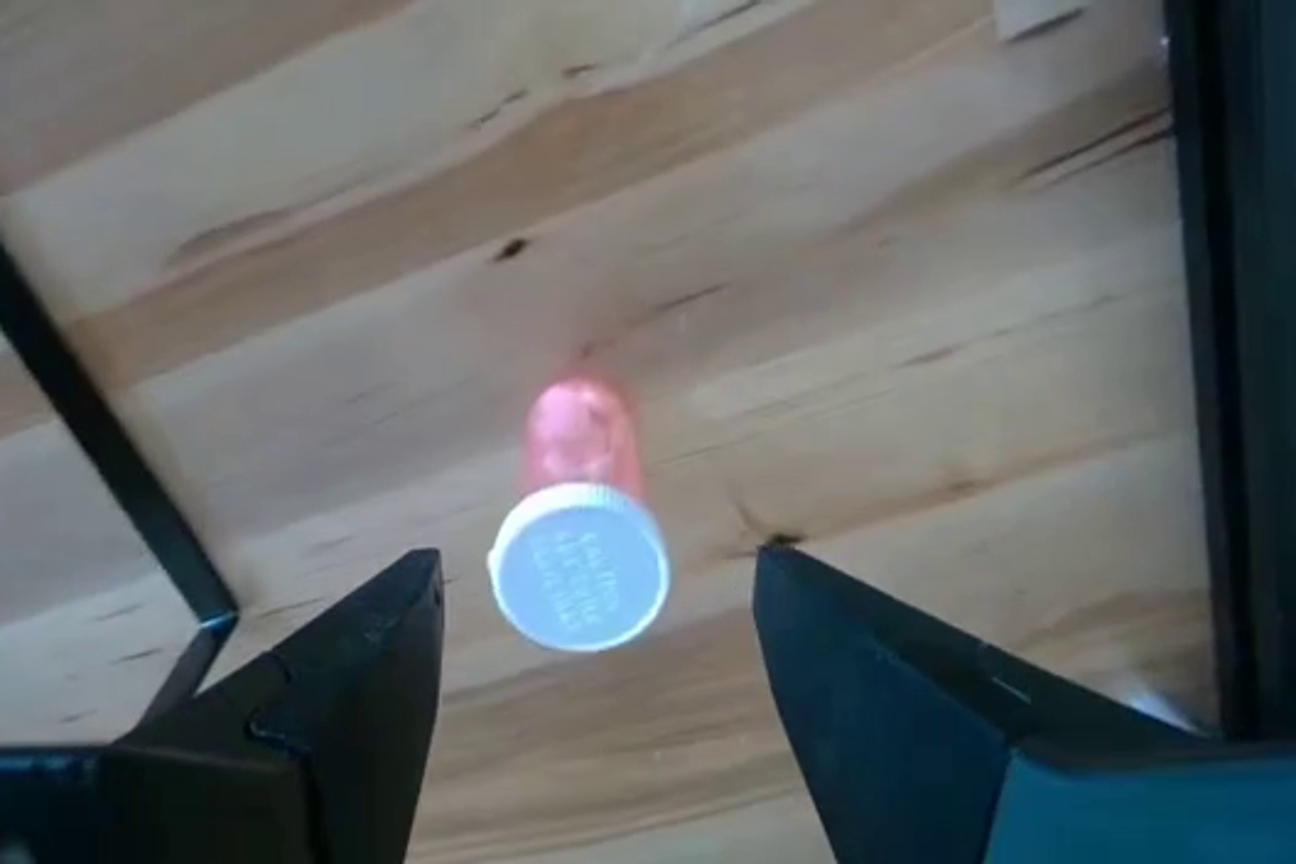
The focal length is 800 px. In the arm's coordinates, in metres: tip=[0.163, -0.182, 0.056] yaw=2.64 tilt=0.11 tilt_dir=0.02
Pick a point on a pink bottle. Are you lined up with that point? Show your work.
Pink bottle: pixel (575, 541)
Where the gripper would land: (613, 551)
Error right in the picture: about -0.005 m
Error up in the picture: about 0.002 m
Picture right, in the arm's axes = (cos(yaw), sin(yaw)) = (cos(2.64), sin(2.64)) = (-0.877, 0.481)
Picture up, in the arm's axes = (-sin(yaw), cos(yaw)) = (-0.481, -0.877)
Move = error right * picture right + error up * picture up = -0.005 * (-0.877, 0.481) + 0.002 * (-0.481, -0.877) = (0.003, -0.004) m
Target = tip + move = (0.163, -0.182) + (0.003, -0.004) = (0.166, -0.186) m
Distance to move = sqrt(0.003^2 + (-0.004)^2) = 0.005 m
Lined up (within 0.02 m)? 0.005 < 0.02, so yes
